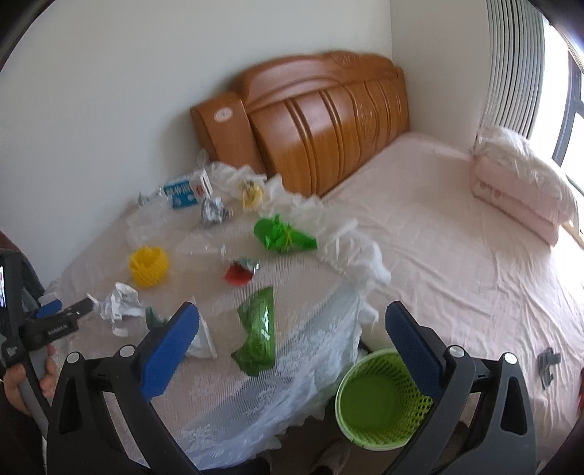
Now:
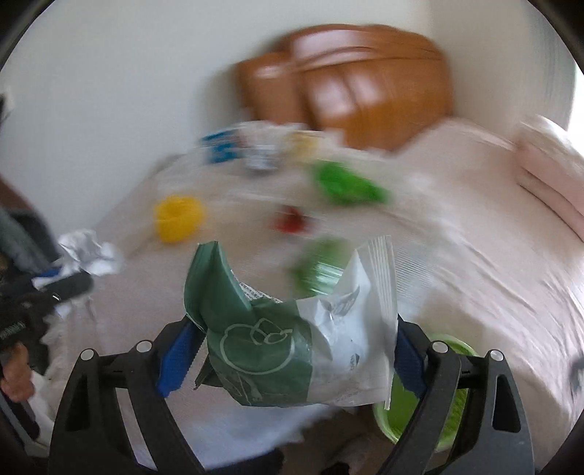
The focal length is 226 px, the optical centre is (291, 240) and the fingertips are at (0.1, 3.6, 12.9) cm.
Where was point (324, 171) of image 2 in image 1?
[261, 226]
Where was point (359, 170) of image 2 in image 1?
[292, 222]
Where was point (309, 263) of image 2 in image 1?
[249, 309]
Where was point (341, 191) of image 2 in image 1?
[276, 245]
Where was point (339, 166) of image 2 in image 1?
[273, 220]
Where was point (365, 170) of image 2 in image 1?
[298, 220]
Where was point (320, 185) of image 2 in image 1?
[259, 238]
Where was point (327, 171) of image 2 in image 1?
[263, 226]
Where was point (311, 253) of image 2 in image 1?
[251, 300]
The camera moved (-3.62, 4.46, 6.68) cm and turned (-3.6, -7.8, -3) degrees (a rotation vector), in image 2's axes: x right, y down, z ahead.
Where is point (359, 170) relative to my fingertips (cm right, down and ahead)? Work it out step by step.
In image 1: (292, 222)
Lens distortion: too large to triangulate
Depth by eye ≈ 31.1 cm
Right of the camera ≈ 10.0 cm
Down from the camera ≈ -10.3 cm
Offset = (right, down, depth) − fingertips = (10.0, -10.3, 31.1) − (0.1, 3.6, 12.9) = (9.9, -13.9, 18.2) cm
Between the fingers? no
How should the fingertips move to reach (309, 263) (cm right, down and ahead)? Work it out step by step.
In image 1: (249, 309)
Lens distortion: too large to triangulate
Depth by eye ≈ 21.5 cm
Right of the camera = (x − centre x) × depth ÷ focal length = (309 − 291) × 21.5 ÷ 226 = 1.7 cm
Down from the camera = (y − centre y) × depth ÷ focal length = (263 − 240) × 21.5 ÷ 226 = 2.2 cm
Offset = (right, down, depth) − fingertips = (1.7, 2.2, 21.5) − (0.1, 3.6, 12.9) = (1.6, -1.4, 8.6) cm
Between the fingers? no
